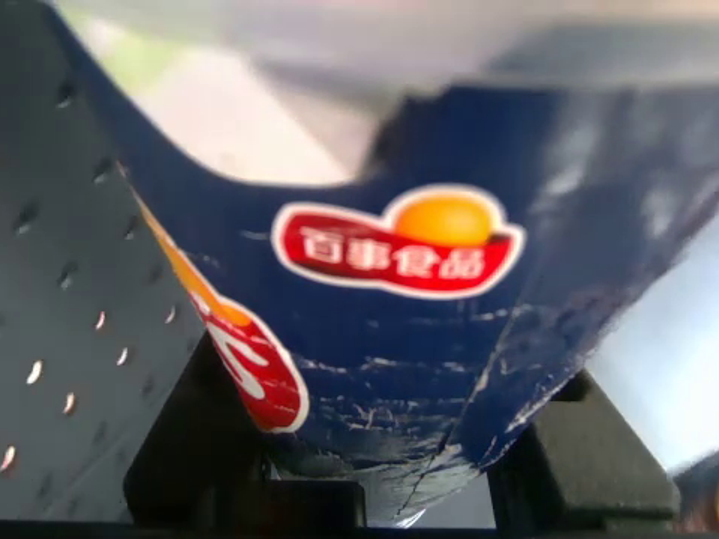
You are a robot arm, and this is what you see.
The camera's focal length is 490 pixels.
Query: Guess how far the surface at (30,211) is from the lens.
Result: 12.2 cm.
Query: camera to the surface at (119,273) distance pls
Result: 15.6 cm.
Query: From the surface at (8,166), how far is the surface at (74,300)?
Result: 4.8 cm.
